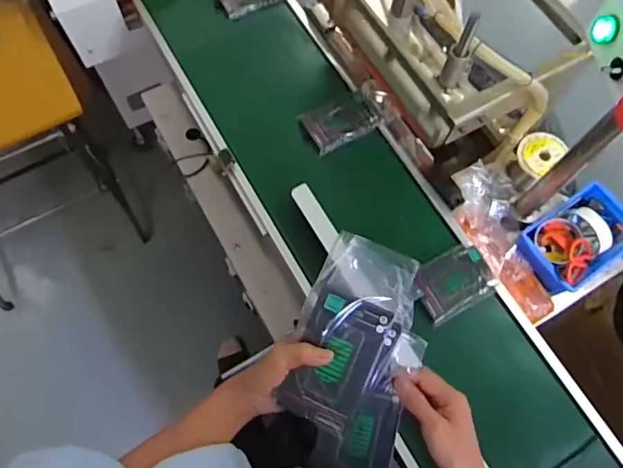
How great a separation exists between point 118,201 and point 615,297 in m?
1.387

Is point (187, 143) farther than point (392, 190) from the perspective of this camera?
Yes

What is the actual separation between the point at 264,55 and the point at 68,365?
1158mm

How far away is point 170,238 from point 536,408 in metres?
1.191

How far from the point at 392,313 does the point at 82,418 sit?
143.8 centimetres

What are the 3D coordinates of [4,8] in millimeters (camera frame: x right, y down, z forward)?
(-644, -472, 1004)

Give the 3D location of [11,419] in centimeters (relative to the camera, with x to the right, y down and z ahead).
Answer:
(-92.5, 57.3, 147.6)

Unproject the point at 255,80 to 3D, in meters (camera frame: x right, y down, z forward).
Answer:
(-0.140, -0.386, 1.204)

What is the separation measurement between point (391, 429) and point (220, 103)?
0.953 m

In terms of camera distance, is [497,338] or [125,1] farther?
[125,1]

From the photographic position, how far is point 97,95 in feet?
4.818

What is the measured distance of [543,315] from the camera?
848 mm

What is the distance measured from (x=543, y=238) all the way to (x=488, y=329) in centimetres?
20.3

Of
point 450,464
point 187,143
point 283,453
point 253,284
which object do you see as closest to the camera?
point 450,464

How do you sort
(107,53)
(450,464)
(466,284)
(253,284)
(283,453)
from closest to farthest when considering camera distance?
(450,464)
(283,453)
(466,284)
(253,284)
(107,53)

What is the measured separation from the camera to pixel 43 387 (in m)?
1.523

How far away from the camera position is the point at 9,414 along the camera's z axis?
4.842 ft

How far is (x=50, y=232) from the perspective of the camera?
152.2 cm

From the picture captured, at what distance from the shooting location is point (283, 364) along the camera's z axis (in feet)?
1.579

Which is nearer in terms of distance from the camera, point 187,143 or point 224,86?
point 187,143

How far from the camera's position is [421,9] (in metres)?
0.720

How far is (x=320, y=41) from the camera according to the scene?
3.114 feet

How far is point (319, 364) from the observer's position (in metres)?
0.472
